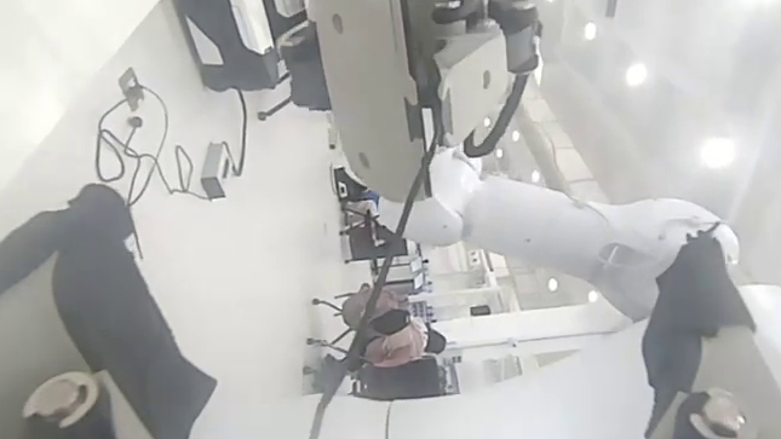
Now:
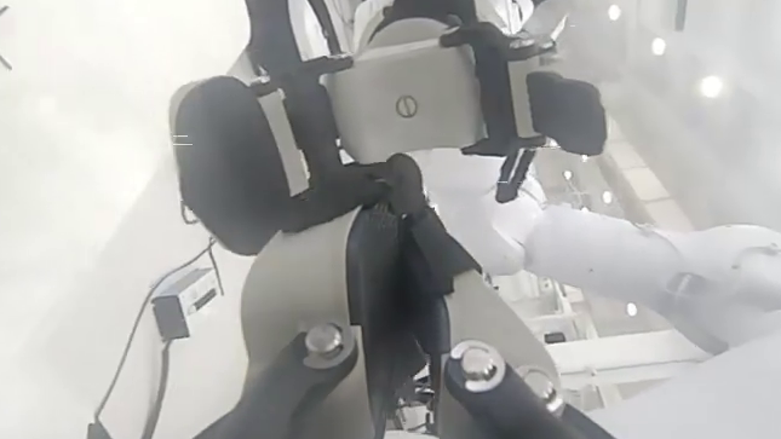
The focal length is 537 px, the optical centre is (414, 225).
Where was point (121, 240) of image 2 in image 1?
[25, 196]
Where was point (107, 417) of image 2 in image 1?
hidden
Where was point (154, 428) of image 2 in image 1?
hidden
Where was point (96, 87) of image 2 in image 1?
out of view
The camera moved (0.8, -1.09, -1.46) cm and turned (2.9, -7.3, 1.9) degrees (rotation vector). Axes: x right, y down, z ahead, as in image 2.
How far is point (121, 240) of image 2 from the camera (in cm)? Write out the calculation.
In image 1: (25, 196)
Lens distortion: small
Corrected for the turn = (25, 196) rotated by (-2.9, 7.3, -1.9) degrees = (121, 235)
Shift in y = 235 - 240 = -5 px, too small to triangulate
Depth by eye ≈ 145.5 cm
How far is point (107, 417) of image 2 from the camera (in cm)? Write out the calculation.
In image 1: hidden, so can't triangulate
Depth by eye ≈ 130.2 cm
